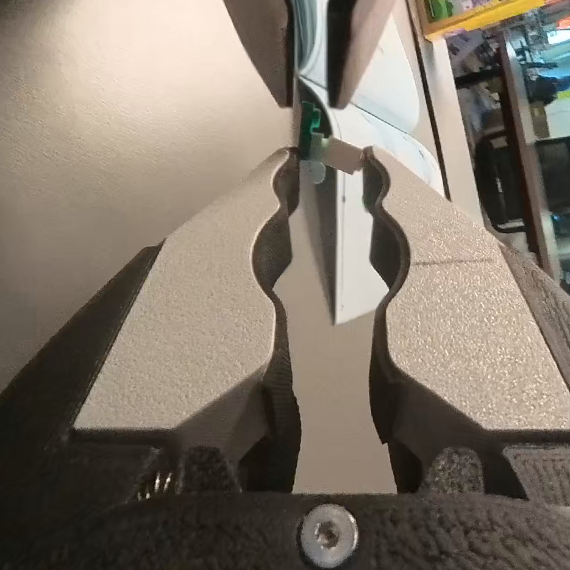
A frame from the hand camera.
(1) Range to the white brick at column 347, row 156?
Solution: 13.0 centimetres
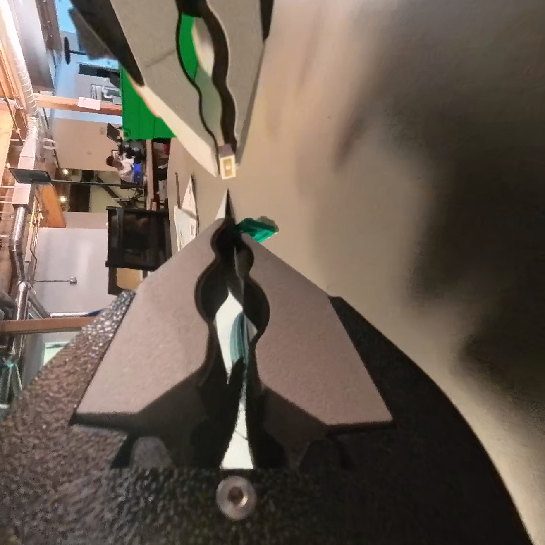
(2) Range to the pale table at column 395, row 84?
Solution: 12.3 centimetres
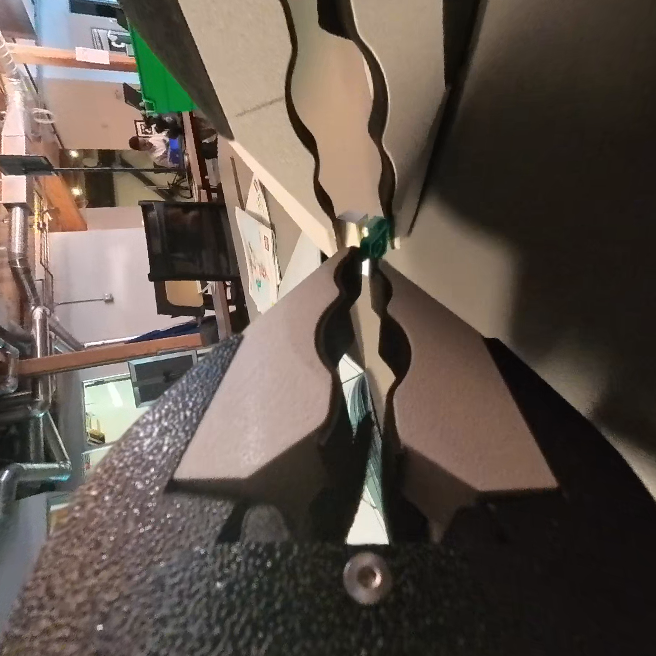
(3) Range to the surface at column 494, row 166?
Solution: 11.1 centimetres
